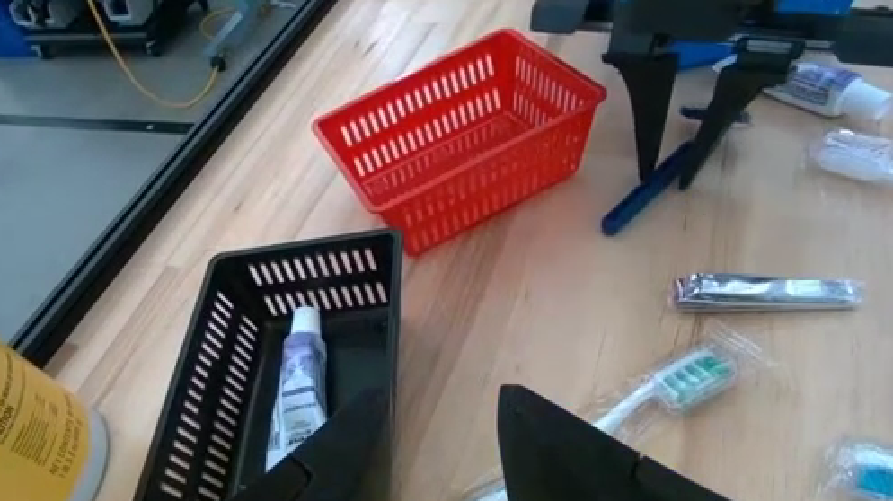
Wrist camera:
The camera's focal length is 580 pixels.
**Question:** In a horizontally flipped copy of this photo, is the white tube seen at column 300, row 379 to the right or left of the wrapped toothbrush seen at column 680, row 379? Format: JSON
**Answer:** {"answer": "right"}

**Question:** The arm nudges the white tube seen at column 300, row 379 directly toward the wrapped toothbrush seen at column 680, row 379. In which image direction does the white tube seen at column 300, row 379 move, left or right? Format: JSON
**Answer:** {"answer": "right"}

